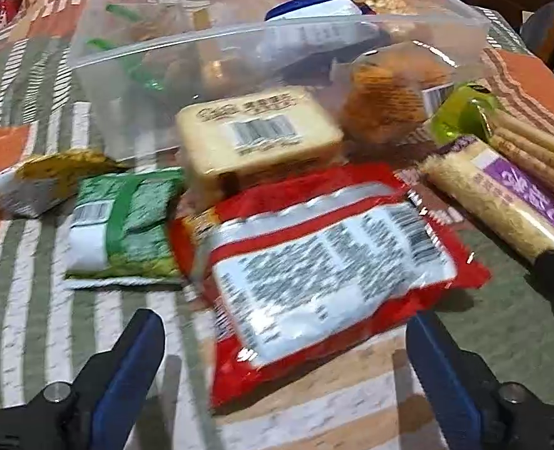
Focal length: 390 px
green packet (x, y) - (124, 223)
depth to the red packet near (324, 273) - 13 centimetres
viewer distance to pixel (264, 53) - 19 centimetres
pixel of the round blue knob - not in this picture
